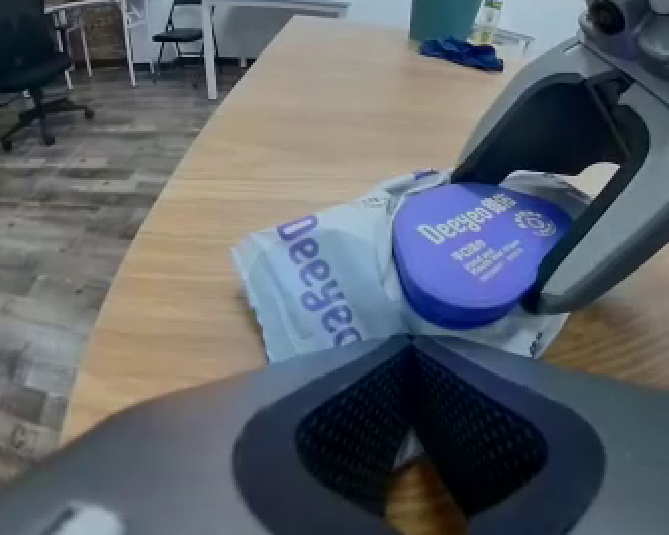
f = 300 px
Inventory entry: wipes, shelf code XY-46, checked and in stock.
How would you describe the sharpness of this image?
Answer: The image is somewhat soft and lacks fine detail.
How far into the scene is the pack near (316, 287), counting from the camera? Report lengths in mm. Format: JSON
Answer: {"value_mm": 117}
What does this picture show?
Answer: A gripper is holding a purple Deeyeo container over a white packet with purple lettering on a wooden table, with office chairs in the background.
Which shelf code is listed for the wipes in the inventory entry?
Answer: XY-46
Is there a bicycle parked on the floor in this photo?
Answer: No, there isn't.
